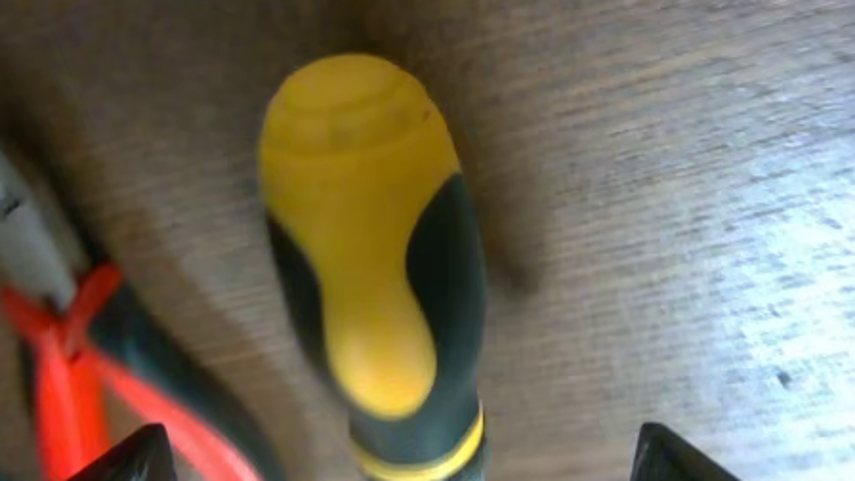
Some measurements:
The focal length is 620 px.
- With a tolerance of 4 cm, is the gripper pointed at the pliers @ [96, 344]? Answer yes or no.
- No.
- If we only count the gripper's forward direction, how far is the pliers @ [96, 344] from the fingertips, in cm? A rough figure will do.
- 2 cm more.
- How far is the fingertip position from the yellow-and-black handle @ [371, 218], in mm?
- Around 42 mm to the yellow-and-black handle @ [371, 218].
